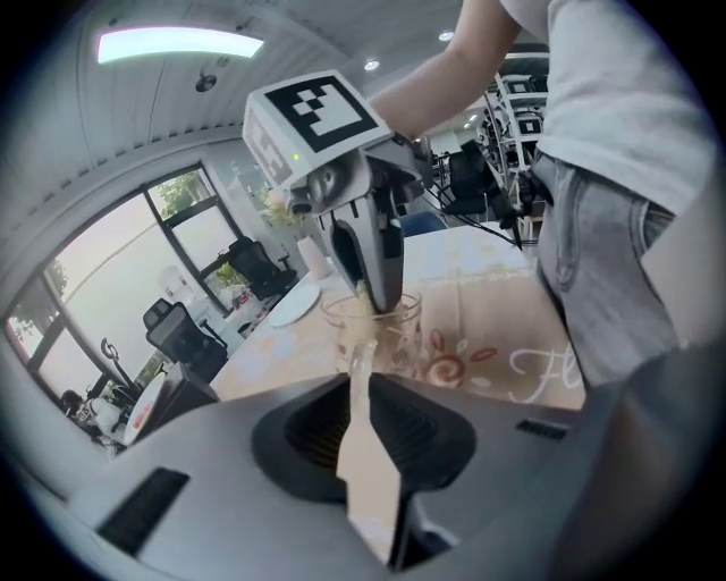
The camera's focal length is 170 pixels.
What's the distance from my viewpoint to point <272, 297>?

Point <272, 297> sits about 209.7 cm away.

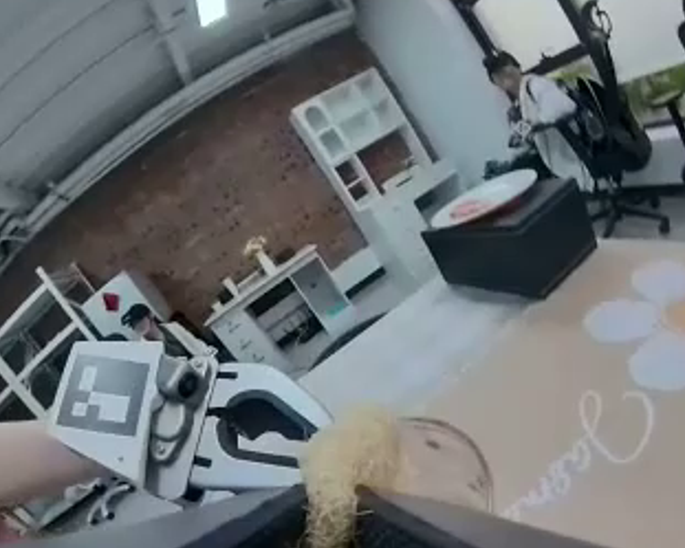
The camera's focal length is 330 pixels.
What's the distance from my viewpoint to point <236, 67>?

Point <236, 67> sits about 271.3 cm away.

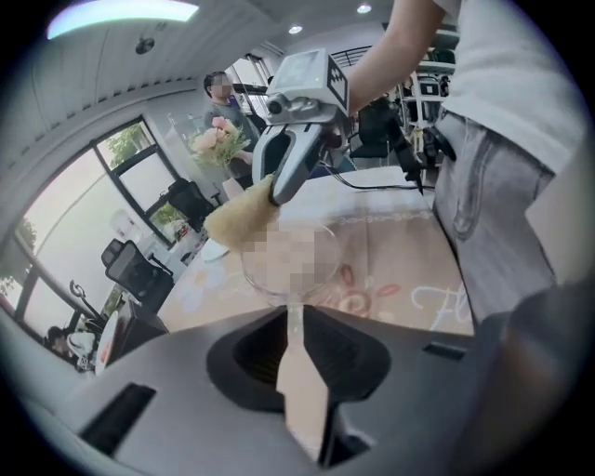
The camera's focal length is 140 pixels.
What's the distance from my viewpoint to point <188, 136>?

Point <188, 136> sits about 140.7 cm away.

